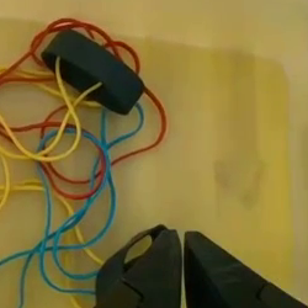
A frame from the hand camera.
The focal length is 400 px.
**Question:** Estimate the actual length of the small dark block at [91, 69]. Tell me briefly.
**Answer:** Approximately 5.5 centimeters.

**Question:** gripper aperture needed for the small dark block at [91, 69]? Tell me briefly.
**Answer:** The small dark block at [91, 69]: about 2.8 centimeters.

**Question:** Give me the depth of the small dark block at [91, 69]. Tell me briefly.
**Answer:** Around 20.9 centimeters.

